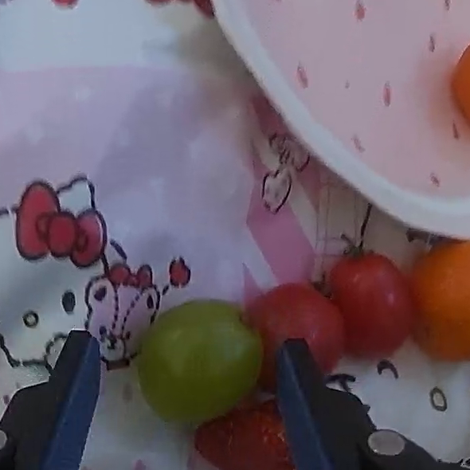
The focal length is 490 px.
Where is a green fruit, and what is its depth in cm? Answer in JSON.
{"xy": [197, 362], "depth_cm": 11.6}
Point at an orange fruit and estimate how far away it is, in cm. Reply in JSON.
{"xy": [463, 283], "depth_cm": 14.2}
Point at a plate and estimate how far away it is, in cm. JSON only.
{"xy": [352, 34], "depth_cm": 17.4}
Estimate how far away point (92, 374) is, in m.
0.106
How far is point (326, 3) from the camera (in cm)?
17.1
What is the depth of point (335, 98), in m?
0.166
